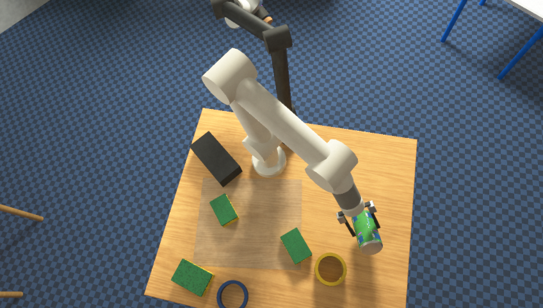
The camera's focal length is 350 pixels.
**Can you estimate how far the point at [445, 54] is from the sponge located at [224, 210]?
a. 167.3 cm b. 731.2 cm c. 349.8 cm d. 80.1 cm**
a

**What distance separates the sponge located at [224, 210] from the camera?
a. 115.9 cm b. 27.7 cm c. 56.6 cm**
a

**Quick one: depth of the point at [445, 54]?
a. 206.2 cm b. 121.8 cm c. 349.2 cm**
a

